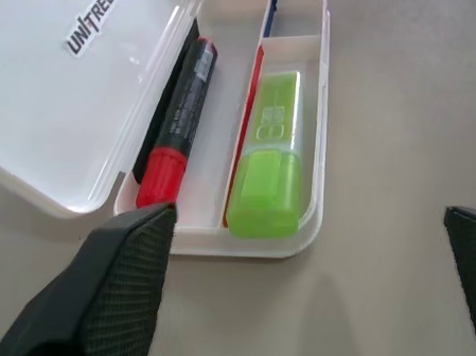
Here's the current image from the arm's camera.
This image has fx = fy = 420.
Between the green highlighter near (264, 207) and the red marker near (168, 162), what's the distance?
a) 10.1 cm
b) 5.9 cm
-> b)
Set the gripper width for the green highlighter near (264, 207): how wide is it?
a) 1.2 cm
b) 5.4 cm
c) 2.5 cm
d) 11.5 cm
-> c)
